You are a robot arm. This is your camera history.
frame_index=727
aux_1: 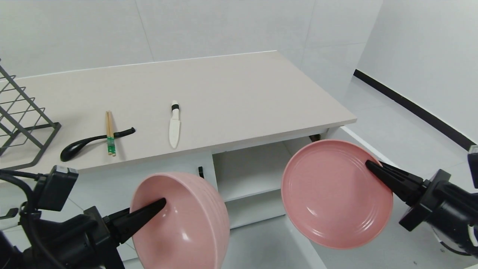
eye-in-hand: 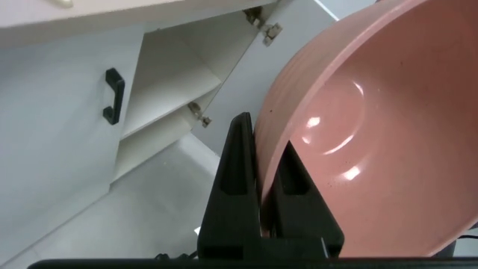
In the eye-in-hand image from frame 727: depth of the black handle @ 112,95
0.306 meters.
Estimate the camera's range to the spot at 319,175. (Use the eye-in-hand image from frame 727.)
0.171 meters.
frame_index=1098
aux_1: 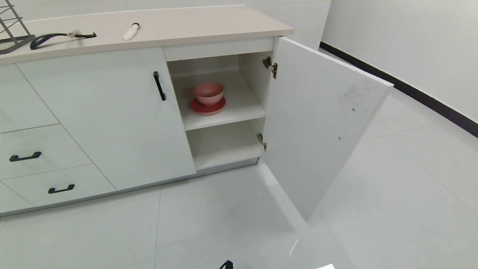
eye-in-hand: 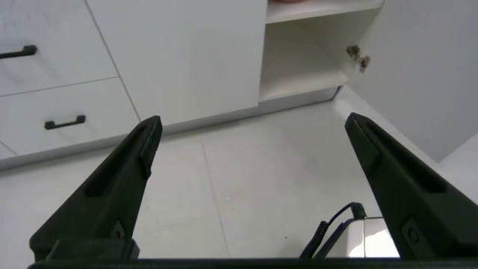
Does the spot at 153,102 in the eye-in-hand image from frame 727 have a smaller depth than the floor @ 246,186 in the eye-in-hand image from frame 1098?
Yes.
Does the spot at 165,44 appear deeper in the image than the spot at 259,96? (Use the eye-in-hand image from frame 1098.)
No.
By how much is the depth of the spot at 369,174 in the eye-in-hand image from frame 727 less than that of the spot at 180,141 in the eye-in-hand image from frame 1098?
0.695 meters.
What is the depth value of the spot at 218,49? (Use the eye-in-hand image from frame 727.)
0.690 meters.
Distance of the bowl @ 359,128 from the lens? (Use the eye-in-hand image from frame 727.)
0.169 meters.
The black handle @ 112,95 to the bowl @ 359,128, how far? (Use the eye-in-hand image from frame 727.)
0.283 meters.
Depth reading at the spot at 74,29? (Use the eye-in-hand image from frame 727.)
0.172 meters.
